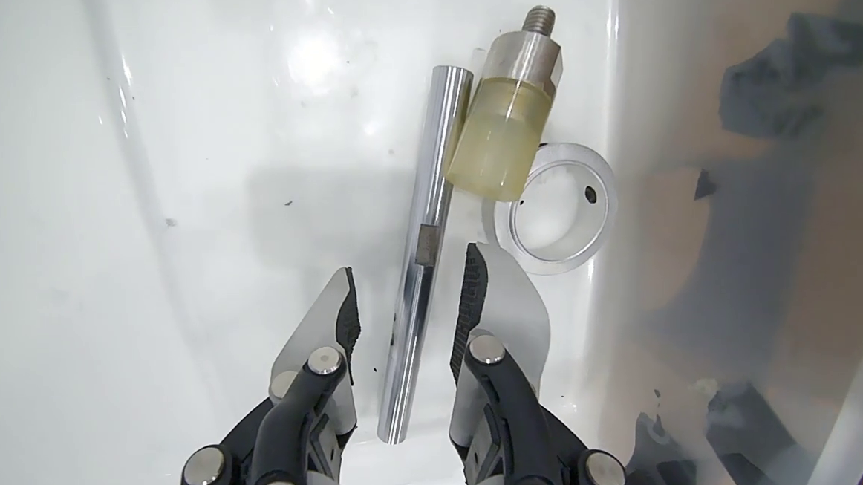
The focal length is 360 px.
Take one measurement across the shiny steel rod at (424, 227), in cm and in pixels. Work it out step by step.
True size ≈ 16.2 cm
Endpoints: (387, 443), (453, 66)
Size in pixels = √((453 − 387)² + (443 − 66)²) = 383 px
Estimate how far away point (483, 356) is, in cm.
8.7
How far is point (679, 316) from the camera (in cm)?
12.9
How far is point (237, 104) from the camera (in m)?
0.121
